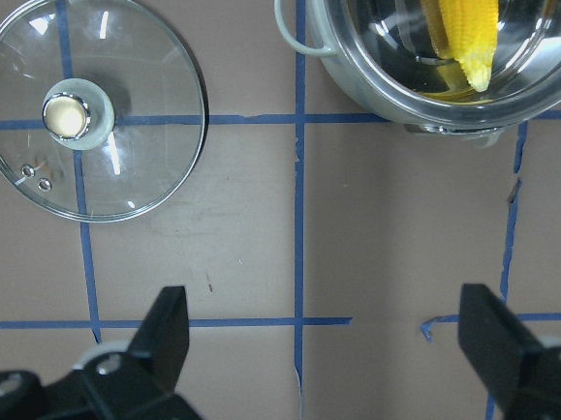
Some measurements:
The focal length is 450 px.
For someone standing in front of the camera and facing it, is the pot near [366, 22] to their right or left?
left
Which way should the gripper drift, left or right, to steer clear of the lid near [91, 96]?
right
